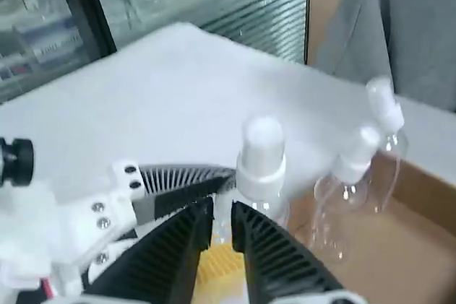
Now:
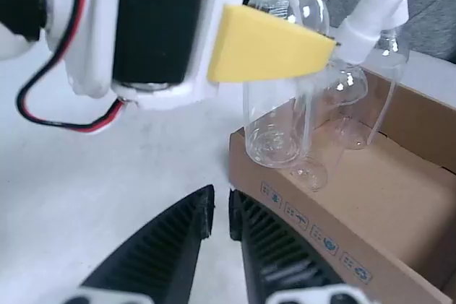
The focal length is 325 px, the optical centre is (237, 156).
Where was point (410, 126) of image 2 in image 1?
[418, 195]
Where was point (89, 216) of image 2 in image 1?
hidden
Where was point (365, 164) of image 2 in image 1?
[380, 229]
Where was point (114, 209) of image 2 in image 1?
hidden
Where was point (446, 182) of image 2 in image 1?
[451, 244]
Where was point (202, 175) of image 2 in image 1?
hidden
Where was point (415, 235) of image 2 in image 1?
[423, 297]
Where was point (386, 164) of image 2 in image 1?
[399, 229]
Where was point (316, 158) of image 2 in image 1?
[337, 226]
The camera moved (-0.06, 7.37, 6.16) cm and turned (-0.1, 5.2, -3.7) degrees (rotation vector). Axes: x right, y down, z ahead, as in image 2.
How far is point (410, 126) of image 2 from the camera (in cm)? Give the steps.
Match in image 1: (418, 195)
Lens distortion: small
Without the rotation = (418, 195) rotated by (0.1, -5.2, 3.7) degrees = (378, 203)
Disparity in y = 203 - 126 = 77 px
Pixels from centre = 203 - 156 = 47 px
Depth = (focal length * move down - pixels from centre * move ahead) / disparity = (325 * 7.37 - 47 * 6.16) / 77 = (2395.25 - 289.52) / 77 = 2105.73 / 77 = 27.3 cm
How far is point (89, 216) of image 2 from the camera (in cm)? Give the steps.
Match in image 1: hidden, so can't triangulate
Depth ≈ 22.9 cm
